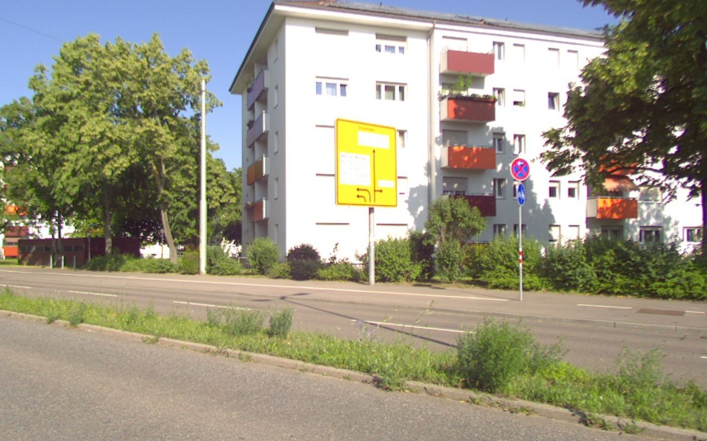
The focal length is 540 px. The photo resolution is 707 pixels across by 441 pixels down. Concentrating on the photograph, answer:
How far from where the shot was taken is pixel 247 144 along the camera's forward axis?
126ft

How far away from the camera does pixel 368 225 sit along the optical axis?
3065cm

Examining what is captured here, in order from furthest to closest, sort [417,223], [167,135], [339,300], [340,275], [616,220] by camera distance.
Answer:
[616,220] > [417,223] > [167,135] > [340,275] > [339,300]

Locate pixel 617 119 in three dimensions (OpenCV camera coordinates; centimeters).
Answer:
(945, -355, 2083)

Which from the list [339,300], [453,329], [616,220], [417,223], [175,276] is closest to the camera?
[453,329]

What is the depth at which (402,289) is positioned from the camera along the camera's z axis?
19.2 metres

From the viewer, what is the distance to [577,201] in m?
35.3

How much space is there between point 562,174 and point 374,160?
22.2 feet

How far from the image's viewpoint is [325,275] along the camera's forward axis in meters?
21.7

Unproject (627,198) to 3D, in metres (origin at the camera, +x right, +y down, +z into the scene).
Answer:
(17.22, -1.34, 36.48)

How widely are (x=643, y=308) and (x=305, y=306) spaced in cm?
849

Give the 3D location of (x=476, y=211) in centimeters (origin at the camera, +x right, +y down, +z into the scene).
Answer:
(424, -30, 1947)

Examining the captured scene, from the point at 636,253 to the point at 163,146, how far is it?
19.8 metres

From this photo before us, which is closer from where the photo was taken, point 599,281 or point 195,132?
point 599,281

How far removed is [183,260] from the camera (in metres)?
26.8

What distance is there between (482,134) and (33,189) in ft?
89.1

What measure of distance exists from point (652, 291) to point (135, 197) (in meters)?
27.9

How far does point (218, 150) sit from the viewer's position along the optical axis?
29390 mm

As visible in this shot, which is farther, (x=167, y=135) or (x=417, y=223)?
(x=417, y=223)

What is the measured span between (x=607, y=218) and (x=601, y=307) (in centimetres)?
2262

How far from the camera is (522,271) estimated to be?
1776cm

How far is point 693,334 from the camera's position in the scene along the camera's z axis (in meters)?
10.6

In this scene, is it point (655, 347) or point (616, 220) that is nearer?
point (655, 347)
